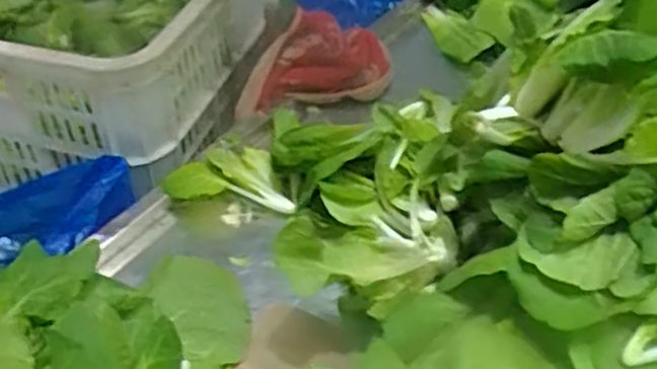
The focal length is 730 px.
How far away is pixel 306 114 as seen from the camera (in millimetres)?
779

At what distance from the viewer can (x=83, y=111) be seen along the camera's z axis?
0.712m

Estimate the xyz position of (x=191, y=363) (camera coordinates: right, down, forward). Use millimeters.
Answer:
(-106, 139, 570)

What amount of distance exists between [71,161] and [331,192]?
297 millimetres

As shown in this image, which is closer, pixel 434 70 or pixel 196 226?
pixel 196 226

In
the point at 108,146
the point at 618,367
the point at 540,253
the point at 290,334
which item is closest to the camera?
the point at 618,367

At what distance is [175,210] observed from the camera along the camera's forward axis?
26.92 inches

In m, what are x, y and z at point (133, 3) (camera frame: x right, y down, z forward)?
(-0.254, -0.236, 0.945)

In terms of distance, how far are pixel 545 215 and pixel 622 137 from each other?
65 mm

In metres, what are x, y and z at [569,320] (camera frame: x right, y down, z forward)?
(0.137, 0.078, 0.415)

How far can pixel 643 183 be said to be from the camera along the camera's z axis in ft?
1.362

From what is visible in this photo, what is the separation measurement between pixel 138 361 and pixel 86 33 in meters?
0.532

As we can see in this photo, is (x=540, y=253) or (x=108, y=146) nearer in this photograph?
(x=540, y=253)

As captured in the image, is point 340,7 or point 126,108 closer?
point 126,108

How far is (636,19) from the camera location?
0.401 metres

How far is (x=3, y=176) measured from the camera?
0.818m

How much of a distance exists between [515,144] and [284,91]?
0.353 metres

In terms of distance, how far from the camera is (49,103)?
2.336ft

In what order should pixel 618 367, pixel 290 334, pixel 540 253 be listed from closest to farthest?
pixel 618 367 → pixel 540 253 → pixel 290 334

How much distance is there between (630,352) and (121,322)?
348mm

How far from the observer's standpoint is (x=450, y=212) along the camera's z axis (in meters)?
0.589

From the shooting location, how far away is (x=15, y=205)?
2.523ft

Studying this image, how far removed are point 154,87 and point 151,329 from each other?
0.827 ft
